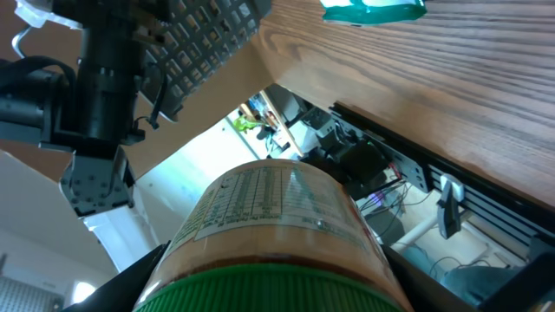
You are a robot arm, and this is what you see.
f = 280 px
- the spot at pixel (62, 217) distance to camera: 2.6 m
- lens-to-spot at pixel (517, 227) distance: 0.3 m
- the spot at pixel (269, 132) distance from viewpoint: 2.6 m
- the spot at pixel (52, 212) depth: 2.5 m
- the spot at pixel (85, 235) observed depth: 2.7 m
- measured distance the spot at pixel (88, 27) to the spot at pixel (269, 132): 2.3 m
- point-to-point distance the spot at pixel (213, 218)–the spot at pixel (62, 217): 3.2 m
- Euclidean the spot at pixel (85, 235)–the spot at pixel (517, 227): 3.3 m
